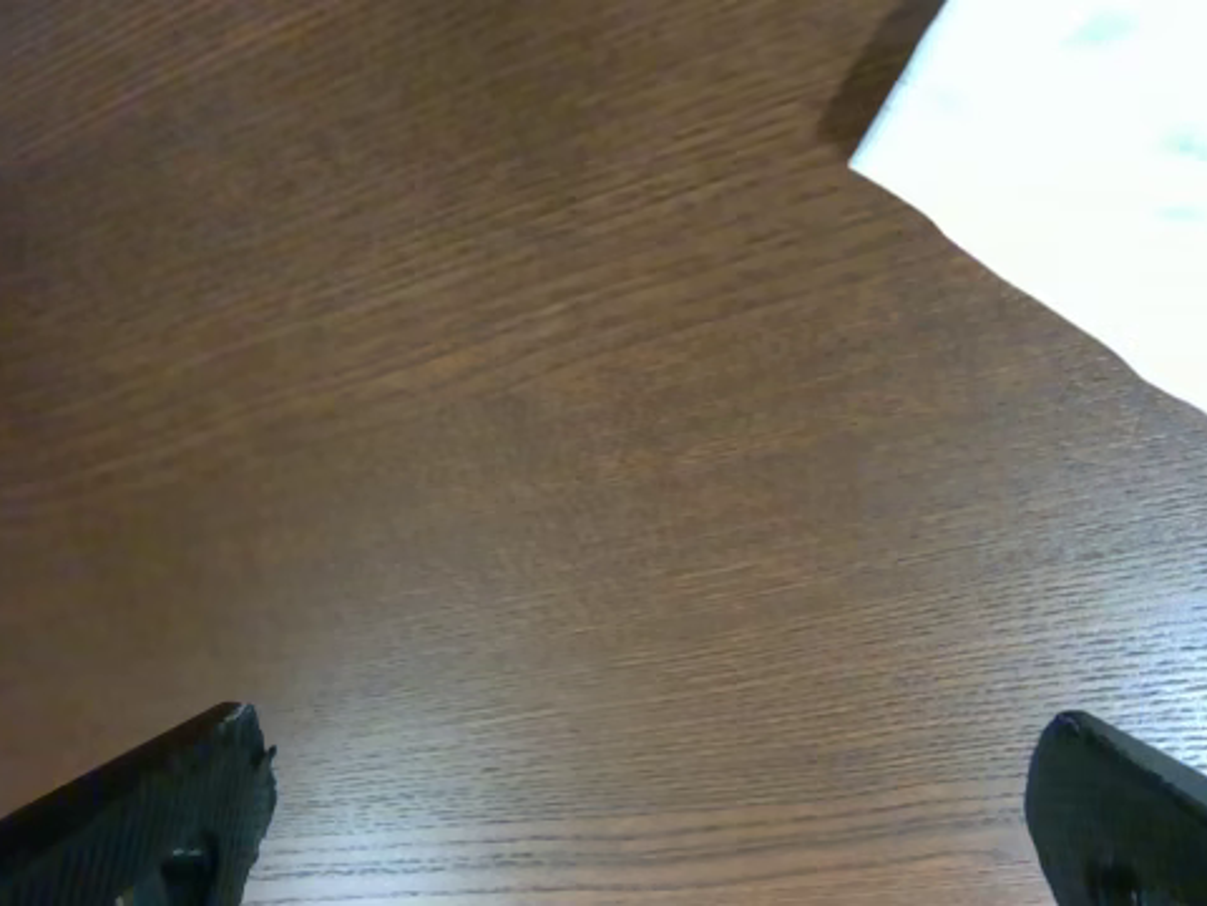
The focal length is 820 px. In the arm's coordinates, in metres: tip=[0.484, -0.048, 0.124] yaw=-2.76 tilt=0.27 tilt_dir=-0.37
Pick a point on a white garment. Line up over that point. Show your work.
White garment: pixel (1185, 159)
Going straight down, the gripper lands at: (749, 465)
Offset right in the image ≈ 0.091 m
Offset up in the image ≈ 0.076 m
Image right, in the arm's axes = (cos(yaw), sin(yaw)) = (cos(-2.76), sin(-2.76)) = (-0.928, -0.372)
Image up, in the arm's axes = (-sin(yaw), cos(yaw)) = (0.372, -0.928)
Move = offset right · image right + offset up · image up = 0.091 · (-0.928, -0.372) + 0.076 · (0.372, -0.928) = (-0.056, -0.104) m
New position = tip + move = (0.484, -0.048) + (-0.056, -0.104) = (0.428, -0.152) m
Distance to move = √((-0.056)² + (-0.104)²) = 0.118 m
Already lined up (within 0.02 m)? 0.118 ≥ 0.02, so no
